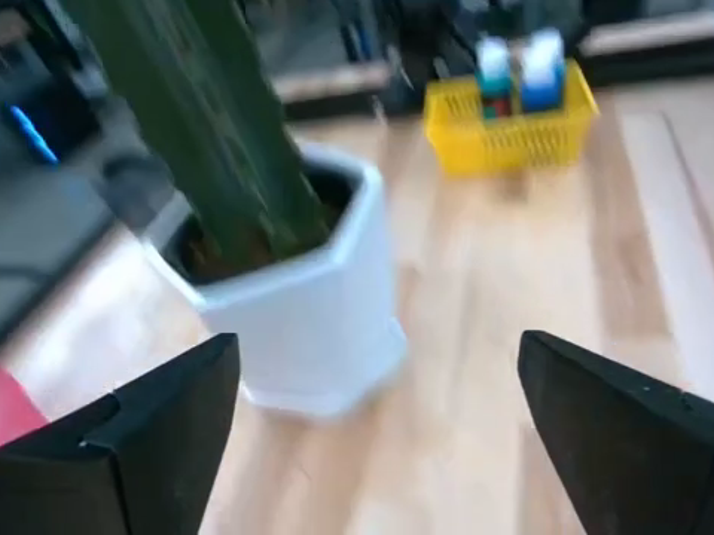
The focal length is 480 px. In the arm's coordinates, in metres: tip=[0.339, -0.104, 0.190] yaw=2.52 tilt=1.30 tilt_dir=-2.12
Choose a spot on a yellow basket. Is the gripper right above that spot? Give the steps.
Yellow basket: at (512, 110)
Where the gripper would land: below the image
Gap right in the image ≈ 0.134 m
Gap up in the image ≈ 0.409 m
Image right, in the arm's axes = (cos(yaw), sin(yaw)) = (cos(2.52), sin(2.52)) = (-0.813, 0.582)
Image up, in the arm's axes = (-sin(yaw), cos(yaw)) = (-0.582, -0.813)
Move = gap right × image right + gap up × image up = 0.134 × (-0.813, 0.582) + 0.409 × (-0.582, -0.813) = (-0.347, -0.255) m
New position = tip + move = (0.339, -0.104) + (-0.347, -0.255) = (-0.008, -0.359) m
Distance to move = √((-0.347)² + (-0.255)²) = 0.431 m
Lined up (within 0.02 m)? 0.431 ≥ 0.02, so no
